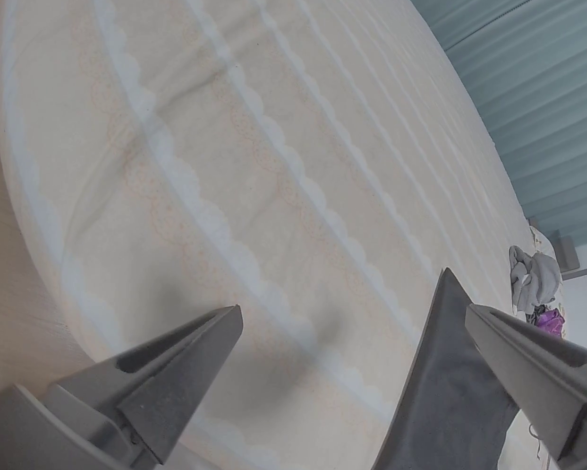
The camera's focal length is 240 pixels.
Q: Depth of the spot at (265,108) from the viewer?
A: 17.3 cm
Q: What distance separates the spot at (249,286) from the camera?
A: 14.2 cm
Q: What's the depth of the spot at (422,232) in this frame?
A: 25.8 cm
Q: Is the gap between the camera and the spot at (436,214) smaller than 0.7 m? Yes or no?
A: yes
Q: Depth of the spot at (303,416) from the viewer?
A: 13.8 cm
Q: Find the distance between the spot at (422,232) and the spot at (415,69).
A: 40.7 cm
